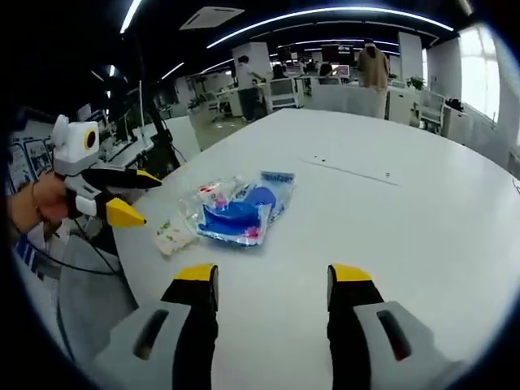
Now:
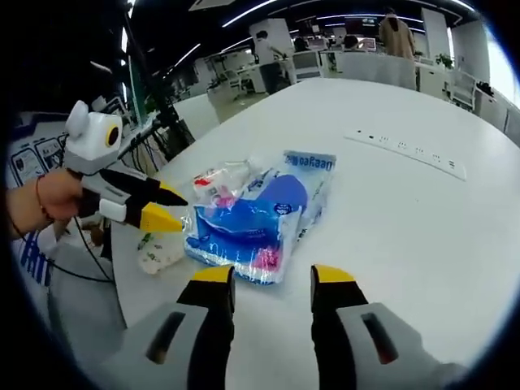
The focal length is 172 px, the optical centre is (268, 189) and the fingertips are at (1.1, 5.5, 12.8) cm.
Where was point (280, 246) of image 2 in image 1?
[260, 223]
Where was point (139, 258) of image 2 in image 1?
[157, 241]
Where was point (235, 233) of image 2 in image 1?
[231, 218]
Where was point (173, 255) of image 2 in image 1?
[186, 237]
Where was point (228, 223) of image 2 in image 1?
[227, 213]
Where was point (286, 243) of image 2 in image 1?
[263, 221]
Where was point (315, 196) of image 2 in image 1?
[281, 199]
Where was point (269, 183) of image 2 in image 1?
[250, 192]
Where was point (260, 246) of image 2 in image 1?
[246, 226]
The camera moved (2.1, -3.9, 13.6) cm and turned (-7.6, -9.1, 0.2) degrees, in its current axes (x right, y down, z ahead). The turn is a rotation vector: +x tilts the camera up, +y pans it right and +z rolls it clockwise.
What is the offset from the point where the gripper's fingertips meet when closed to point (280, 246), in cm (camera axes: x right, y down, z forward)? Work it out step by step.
Match in image 1: (260, 223)
Lens distortion: small
With the camera's turn undone = (260, 223) rotated by (7.6, 9.1, -0.2) degrees = (287, 200)
Shift in y = 200 - 246 = -46 px
Pixels from centre = 200 - 189 = 11 px
Depth = (focal length · move down - pixels from centre · move ahead) / shift = (172 · (-3.9) - 11 · 13.6) / (-46) = (-670.8 - 149.6) / (-46) = -820.4 / (-46) = 17.8 cm
Right of the camera ≈ 1.3 cm
Down from the camera ≈ 6.1 cm
Offset = (right, down, depth) - fingertips = (1.3, 6.1, 17.8) - (1.1, 5.5, 12.8) = (0.2, 0.6, 5.0) cm
Is that point where the fingertips would close? no
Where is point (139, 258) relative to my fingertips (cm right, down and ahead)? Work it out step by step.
Match in image 1: (157, 241)
Lens distortion: too large to triangulate
Depth ≈ 18.4 cm
Right of the camera ≈ -19.1 cm
Down from the camera ≈ 10.2 cm
Offset = (right, down, depth) - fingertips = (-19.1, 10.2, 18.4) - (1.1, 5.5, 12.8) = (-20.2, 4.7, 5.6) cm
Is that point where the fingertips would close? no
